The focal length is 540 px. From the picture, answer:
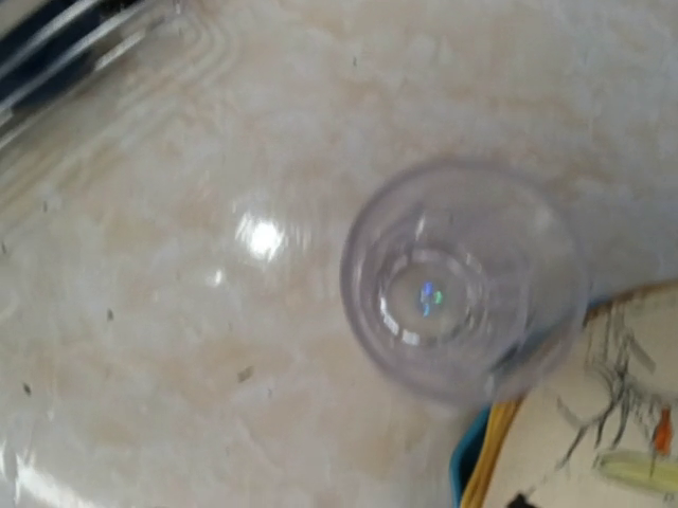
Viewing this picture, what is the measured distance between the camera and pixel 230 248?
26.5 centimetres

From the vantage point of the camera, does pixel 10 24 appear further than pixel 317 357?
No

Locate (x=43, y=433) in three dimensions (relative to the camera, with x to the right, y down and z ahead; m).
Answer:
(-0.148, 0.091, 0.249)

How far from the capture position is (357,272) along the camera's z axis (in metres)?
0.26

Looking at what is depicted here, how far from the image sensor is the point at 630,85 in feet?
0.92

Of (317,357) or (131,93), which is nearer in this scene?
(317,357)

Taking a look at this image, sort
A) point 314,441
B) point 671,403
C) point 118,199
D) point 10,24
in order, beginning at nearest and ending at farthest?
1. point 10,24
2. point 671,403
3. point 314,441
4. point 118,199

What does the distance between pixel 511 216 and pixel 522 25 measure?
114mm

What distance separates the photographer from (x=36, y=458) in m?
0.25

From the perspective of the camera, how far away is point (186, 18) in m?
0.29

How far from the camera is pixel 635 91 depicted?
27.9cm

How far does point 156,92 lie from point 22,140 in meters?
0.08

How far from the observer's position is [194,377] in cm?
25.4

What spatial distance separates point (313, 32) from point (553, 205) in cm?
15.9

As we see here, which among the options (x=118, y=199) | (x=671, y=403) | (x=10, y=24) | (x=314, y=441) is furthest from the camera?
(x=118, y=199)

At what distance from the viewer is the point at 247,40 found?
28.5 centimetres

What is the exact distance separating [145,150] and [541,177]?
208mm

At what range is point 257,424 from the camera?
0.25m

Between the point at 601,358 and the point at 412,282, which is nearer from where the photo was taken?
the point at 601,358

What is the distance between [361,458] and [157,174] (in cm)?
17.6

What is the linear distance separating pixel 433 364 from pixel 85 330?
0.17 metres

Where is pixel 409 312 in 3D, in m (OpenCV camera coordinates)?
(0.037, 0.028, 0.259)

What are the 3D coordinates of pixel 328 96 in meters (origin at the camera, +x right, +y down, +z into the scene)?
(-0.003, -0.083, 0.278)
